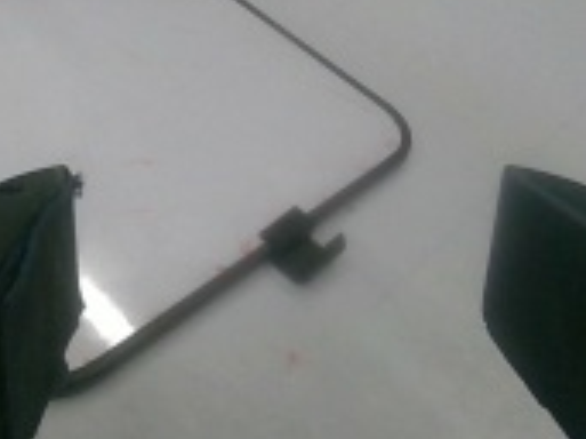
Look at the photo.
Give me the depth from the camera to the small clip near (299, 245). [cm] 21.0cm from the camera.
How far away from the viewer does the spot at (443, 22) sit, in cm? I'd estimate 31.7cm.
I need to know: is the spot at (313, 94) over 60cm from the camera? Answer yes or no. no
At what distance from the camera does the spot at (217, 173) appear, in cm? Around 21.9cm.
